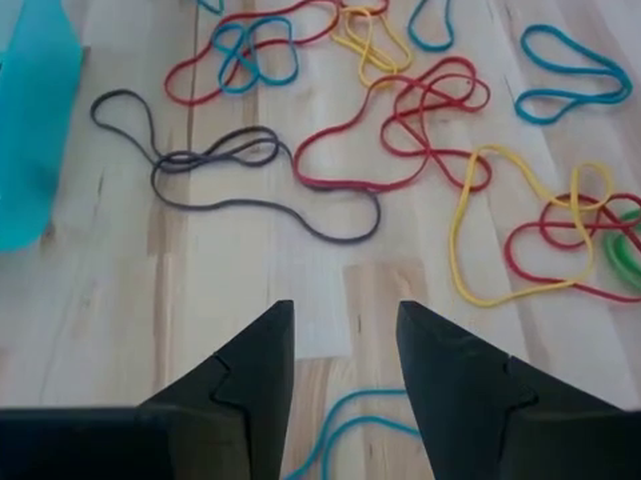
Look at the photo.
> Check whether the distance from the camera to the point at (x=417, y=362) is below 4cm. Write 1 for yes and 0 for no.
0
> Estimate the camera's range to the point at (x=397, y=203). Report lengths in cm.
I'd say 25.4cm.
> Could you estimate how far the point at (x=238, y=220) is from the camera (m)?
Estimated at 0.251m.
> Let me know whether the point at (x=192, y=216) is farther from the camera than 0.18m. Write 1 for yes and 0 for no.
1
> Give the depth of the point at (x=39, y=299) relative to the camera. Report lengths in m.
0.233m or so.
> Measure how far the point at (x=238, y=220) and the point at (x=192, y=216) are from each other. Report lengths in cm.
Estimated: 2.7cm.
